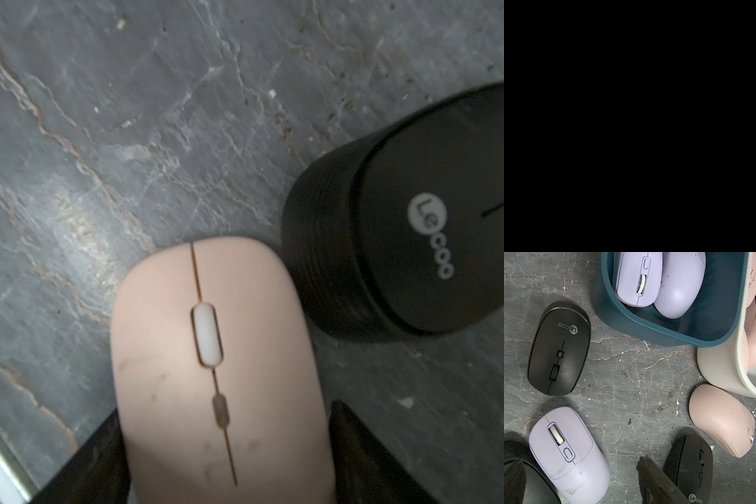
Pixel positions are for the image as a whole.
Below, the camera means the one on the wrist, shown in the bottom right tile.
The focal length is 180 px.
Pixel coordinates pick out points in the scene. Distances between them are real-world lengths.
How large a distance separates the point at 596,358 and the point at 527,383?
0.086 meters

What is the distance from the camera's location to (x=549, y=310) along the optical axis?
165 mm

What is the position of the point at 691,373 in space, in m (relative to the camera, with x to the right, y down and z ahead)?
(0.082, -0.007, 0.287)

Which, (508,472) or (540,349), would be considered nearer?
(508,472)

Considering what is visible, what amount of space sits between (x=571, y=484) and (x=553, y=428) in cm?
5.3

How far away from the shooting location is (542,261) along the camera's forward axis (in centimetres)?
18.6

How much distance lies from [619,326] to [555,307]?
7.3 cm

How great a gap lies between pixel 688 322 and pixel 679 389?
0.289ft

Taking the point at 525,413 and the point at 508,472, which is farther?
the point at 525,413

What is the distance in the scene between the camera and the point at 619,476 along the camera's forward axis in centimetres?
22.9

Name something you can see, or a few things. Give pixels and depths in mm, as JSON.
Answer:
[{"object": "loose lavender mouse", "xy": [568, 456], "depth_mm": 165}]

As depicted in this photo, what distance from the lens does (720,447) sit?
309 millimetres

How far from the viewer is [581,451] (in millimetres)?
172

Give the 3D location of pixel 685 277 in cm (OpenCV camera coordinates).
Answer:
(6.3, -11.5, 23.7)

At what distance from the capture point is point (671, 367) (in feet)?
0.888

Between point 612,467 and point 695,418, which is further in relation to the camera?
point 695,418

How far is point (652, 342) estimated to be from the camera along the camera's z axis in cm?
24.0

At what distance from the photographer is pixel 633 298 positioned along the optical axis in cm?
21.8
